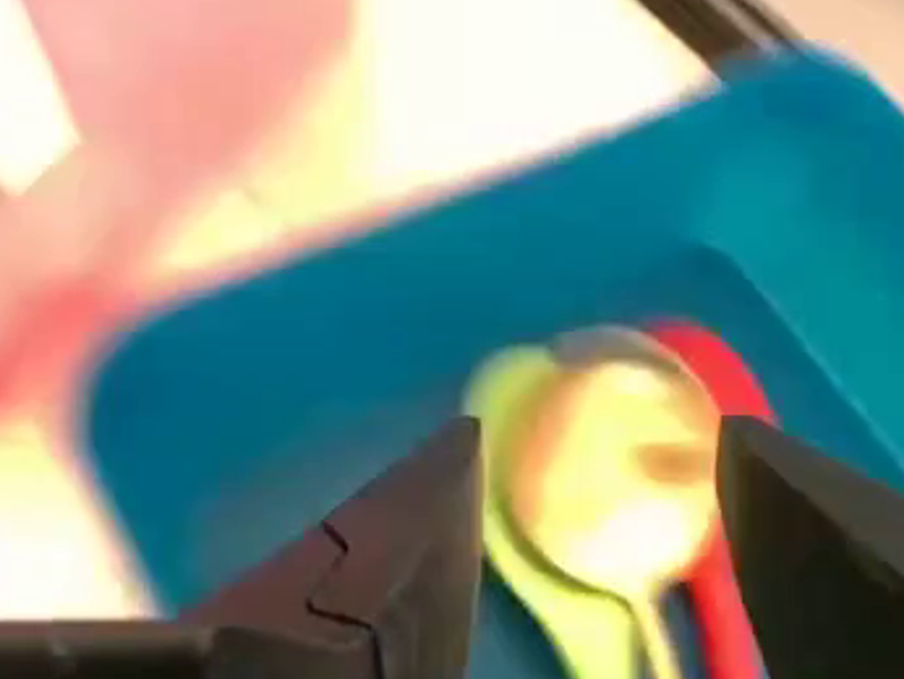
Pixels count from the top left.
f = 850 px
Query: Scanning this image right to left, as in Arabic, would you reach the brass spoon at (607, 492) after or before the centre?
Result: Before.
Query: If the items were listed from top to bottom as they appear in the image, would the slim green utensil at (583, 615) come before the brass spoon at (607, 492)?
Result: No.
